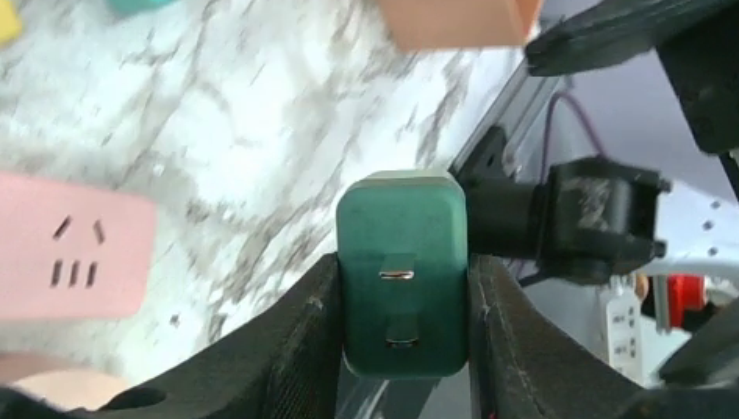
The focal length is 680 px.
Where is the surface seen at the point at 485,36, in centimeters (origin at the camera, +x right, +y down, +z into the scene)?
(7.2, -10.7, 41.0)

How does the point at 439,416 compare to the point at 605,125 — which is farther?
the point at 605,125

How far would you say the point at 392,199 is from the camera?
0.451 feet

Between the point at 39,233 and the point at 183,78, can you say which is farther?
the point at 183,78

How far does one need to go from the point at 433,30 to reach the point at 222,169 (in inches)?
6.91

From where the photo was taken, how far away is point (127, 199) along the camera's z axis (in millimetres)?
246

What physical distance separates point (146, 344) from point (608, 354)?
79.1 centimetres

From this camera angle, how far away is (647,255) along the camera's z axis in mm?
441

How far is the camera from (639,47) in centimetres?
17.3

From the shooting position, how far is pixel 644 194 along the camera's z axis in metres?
0.452

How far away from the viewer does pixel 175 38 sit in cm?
29.4

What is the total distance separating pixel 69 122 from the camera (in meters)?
0.257

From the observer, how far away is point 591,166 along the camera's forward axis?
0.460 meters

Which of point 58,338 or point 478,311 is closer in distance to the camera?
point 478,311

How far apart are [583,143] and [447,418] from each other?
1.407ft

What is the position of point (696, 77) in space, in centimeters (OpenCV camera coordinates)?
(9.8, -4.0, 19.3)

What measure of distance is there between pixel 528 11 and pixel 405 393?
10.67 inches

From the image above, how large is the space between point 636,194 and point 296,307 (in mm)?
395

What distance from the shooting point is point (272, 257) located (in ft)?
1.168

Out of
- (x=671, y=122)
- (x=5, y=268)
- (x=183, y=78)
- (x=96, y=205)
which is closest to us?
(x=5, y=268)

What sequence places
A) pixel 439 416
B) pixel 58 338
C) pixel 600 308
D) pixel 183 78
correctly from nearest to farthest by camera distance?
pixel 58 338 → pixel 183 78 → pixel 439 416 → pixel 600 308

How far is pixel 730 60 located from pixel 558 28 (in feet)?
0.254

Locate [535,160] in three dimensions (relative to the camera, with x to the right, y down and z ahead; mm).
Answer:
(175, -52, 696)
